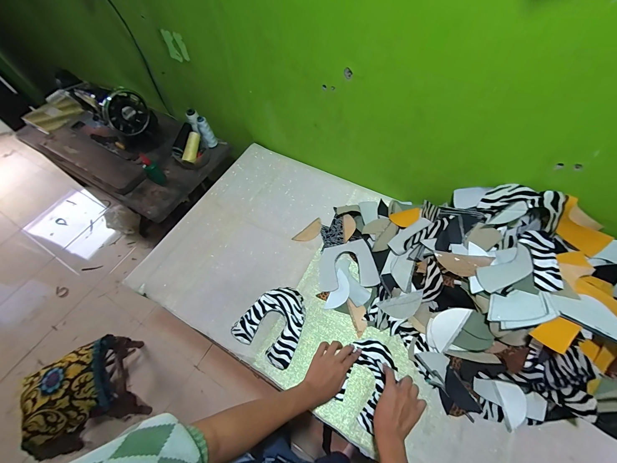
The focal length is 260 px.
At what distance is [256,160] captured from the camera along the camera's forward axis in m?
0.93

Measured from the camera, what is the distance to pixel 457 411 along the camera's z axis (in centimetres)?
53.8

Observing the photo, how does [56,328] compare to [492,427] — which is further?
[56,328]

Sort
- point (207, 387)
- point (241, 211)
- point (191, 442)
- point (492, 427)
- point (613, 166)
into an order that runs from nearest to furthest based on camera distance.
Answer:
point (191, 442) → point (613, 166) → point (492, 427) → point (241, 211) → point (207, 387)

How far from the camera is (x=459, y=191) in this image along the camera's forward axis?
65.3 cm

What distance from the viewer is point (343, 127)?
700 mm

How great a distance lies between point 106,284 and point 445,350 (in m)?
1.78

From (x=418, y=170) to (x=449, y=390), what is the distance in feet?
1.66

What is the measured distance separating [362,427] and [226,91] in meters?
0.98

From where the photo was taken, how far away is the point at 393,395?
506mm

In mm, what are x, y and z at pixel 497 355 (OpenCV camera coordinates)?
(387, 254, 542)

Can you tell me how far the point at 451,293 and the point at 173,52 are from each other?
3.392 ft

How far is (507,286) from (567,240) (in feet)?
0.60

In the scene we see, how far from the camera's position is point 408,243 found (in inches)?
26.35

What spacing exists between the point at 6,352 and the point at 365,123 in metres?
1.91

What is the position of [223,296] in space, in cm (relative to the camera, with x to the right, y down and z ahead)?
(-22.0, 17.0, 68.8)

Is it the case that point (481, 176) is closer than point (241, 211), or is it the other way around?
point (481, 176)

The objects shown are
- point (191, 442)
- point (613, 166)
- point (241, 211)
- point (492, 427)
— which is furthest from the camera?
point (241, 211)

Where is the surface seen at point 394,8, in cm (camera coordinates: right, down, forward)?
(14.8, -38.4, 45.5)

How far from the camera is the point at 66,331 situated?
135.8 centimetres

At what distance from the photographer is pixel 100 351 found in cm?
103.0

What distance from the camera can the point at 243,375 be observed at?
128.7 cm

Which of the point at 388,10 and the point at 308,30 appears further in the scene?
the point at 308,30
